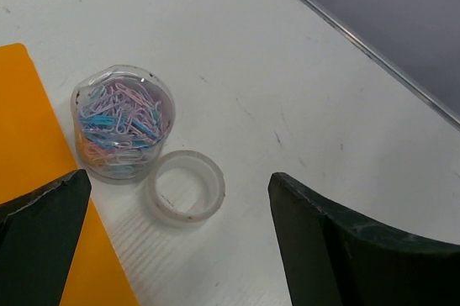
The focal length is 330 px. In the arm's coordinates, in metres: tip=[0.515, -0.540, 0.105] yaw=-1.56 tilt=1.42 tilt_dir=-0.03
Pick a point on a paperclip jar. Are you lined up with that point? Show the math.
Paperclip jar: pixel (122, 107)
Where the gripper would land if lowered straight down: (151, 225)
Error right in the image ~ -0.028 m
Error up in the image ~ 0.053 m
Image right, in the arm's axes = (cos(yaw), sin(yaw)) = (cos(-1.56), sin(-1.56)) = (0.011, -1.000)
Image up, in the arm's axes = (-sin(yaw), cos(yaw)) = (1.000, 0.011)
Move = error right * image right + error up * image up = -0.028 * (0.011, -1.000) + 0.053 * (1.000, 0.011) = (0.053, 0.029) m
Goal = tip + move = (0.515, -0.540) + (0.053, 0.029) = (0.568, -0.511) m
Distance to move = sqrt(0.053**2 + 0.029**2) = 0.060 m
Lined up (within 0.02 m)? 0.060 >= 0.02, so no
